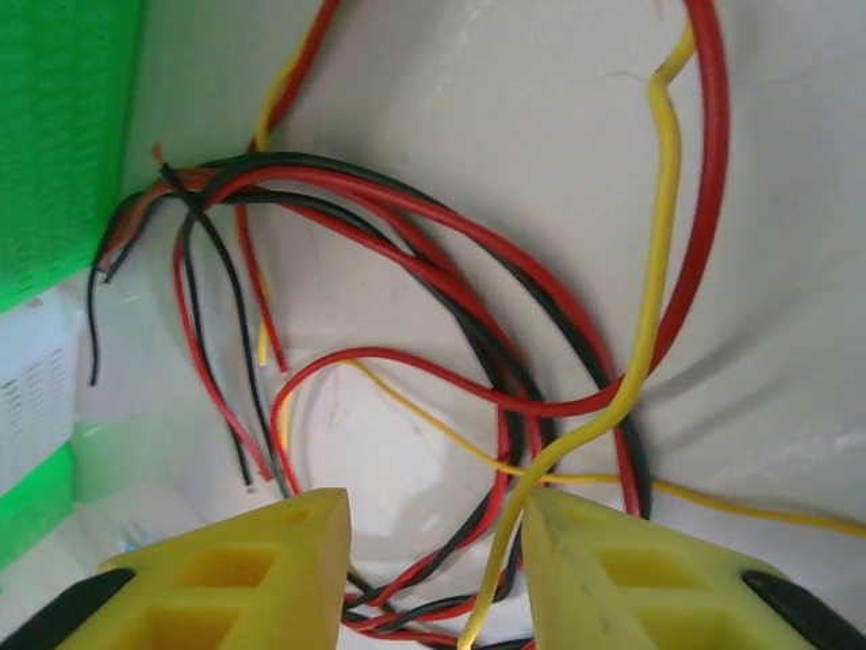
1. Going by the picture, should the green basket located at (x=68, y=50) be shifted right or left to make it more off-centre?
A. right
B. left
B
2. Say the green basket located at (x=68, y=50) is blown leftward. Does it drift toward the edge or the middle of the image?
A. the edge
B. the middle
A
